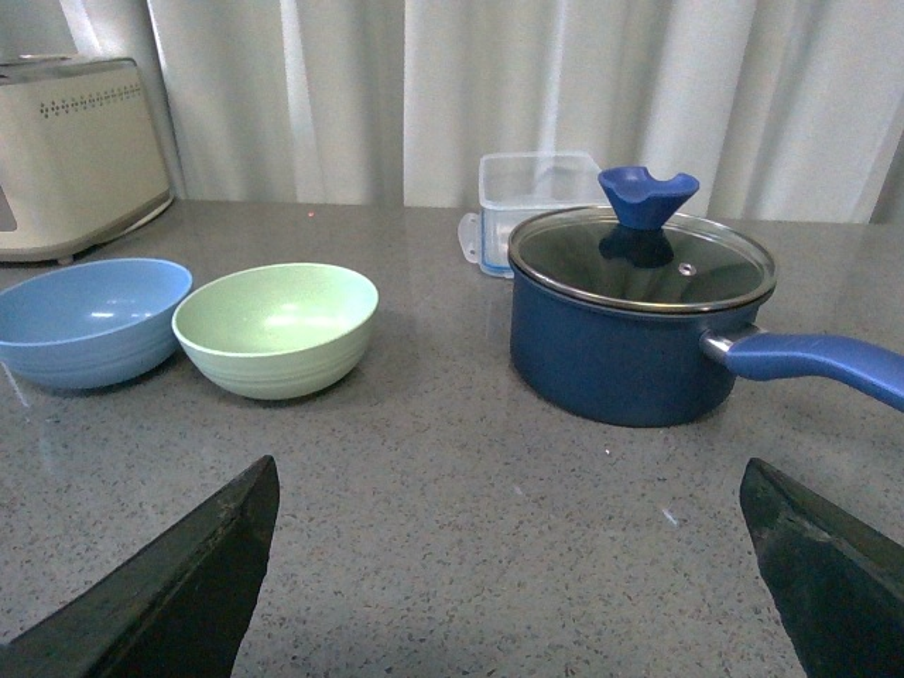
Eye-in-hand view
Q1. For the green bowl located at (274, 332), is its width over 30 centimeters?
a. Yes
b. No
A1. b. No

